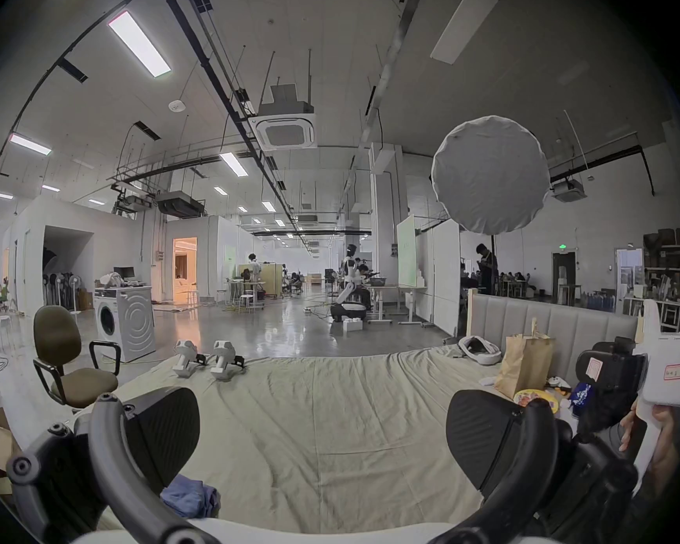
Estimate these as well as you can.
Operator: Give a pixel on a round white lamp diffuser, and its distance along the optical axis in mm.
Robot: (490, 174), 1117 mm
Operator: Is the spot at (338, 463) nearer the camera than the spot at (319, 390) is? Yes or no?
Robot: yes
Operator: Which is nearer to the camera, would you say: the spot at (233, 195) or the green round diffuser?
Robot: I can't tell, because I don't see any green round diffuser.
